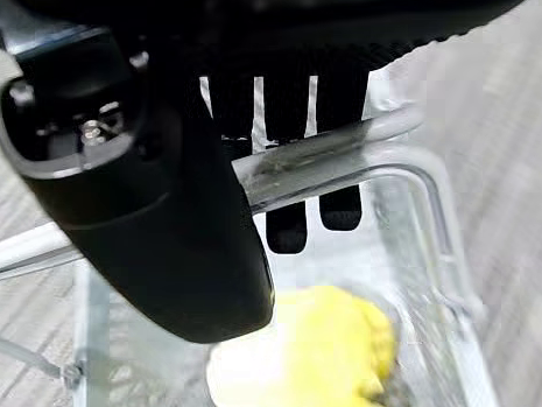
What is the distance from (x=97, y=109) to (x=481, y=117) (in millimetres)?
851

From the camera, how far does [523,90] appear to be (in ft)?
2.47

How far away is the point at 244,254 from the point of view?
85 mm

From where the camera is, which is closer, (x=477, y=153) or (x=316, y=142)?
(x=316, y=142)

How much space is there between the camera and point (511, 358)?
0.55 metres

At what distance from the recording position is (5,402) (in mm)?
725

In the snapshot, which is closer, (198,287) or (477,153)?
(198,287)

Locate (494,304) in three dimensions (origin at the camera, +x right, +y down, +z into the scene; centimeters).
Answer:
(35.5, 16.0, 58.7)

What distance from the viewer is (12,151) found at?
0.06 metres

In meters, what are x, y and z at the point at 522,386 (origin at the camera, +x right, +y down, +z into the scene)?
(0.359, 0.261, 0.531)

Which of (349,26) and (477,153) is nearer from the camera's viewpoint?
(349,26)

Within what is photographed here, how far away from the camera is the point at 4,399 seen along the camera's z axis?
0.73 metres

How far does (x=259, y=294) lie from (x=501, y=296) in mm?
631

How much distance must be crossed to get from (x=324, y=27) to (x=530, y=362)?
0.66 m

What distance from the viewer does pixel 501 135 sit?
2.352ft

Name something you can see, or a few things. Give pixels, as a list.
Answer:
- yellow vegetable (326, 357)

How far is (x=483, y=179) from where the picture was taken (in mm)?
686
